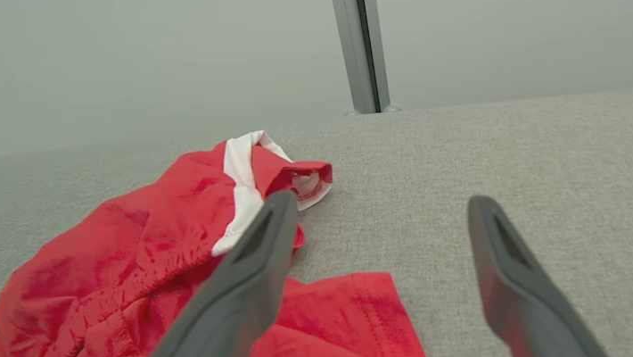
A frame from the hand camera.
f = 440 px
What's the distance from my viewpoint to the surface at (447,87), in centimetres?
around 68.7 centimetres

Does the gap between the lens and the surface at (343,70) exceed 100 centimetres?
no

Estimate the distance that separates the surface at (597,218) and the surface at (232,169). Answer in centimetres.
around 23.1 centimetres

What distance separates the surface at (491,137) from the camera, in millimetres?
around 340 millimetres

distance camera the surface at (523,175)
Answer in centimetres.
around 28.1 centimetres

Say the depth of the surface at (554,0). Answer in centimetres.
around 57.6 centimetres

